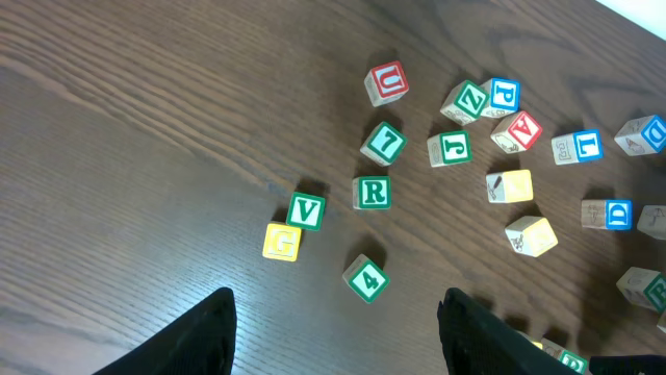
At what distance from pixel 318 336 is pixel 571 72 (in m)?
0.398

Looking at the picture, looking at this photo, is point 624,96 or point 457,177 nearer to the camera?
point 457,177

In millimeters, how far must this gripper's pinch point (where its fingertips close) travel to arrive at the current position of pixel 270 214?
243

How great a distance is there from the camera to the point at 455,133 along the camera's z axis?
32.5 centimetres

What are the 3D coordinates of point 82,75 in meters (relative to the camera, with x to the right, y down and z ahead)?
(-0.235, -0.104, 0.312)

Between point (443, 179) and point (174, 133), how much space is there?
0.892 ft

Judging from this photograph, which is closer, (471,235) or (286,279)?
(286,279)

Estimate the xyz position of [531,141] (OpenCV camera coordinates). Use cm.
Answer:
(19.5, -4.6, 33.5)

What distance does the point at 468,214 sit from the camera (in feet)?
1.168

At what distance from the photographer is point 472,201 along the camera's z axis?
0.357m

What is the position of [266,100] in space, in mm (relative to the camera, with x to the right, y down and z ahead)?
(-67, -86, 333)

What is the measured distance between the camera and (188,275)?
1.043ft

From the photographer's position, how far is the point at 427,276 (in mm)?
348

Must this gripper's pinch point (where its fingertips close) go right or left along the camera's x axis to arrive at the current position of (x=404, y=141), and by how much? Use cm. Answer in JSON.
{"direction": "right", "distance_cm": 6.6}

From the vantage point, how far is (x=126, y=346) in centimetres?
30.9

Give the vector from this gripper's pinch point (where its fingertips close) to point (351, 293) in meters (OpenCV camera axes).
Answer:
(0.017, 0.072, 0.242)

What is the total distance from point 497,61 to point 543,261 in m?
0.223

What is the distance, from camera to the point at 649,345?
379 millimetres

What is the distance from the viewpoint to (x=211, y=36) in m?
0.328

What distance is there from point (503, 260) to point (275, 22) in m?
0.342

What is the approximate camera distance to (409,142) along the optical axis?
0.350 m

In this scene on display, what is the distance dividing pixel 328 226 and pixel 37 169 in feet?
0.890

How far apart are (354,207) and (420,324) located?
13.9 cm

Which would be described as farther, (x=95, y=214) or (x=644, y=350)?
(x=644, y=350)

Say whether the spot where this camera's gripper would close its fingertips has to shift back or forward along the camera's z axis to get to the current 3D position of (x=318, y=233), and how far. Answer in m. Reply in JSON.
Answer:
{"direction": "forward", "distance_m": 0.240}
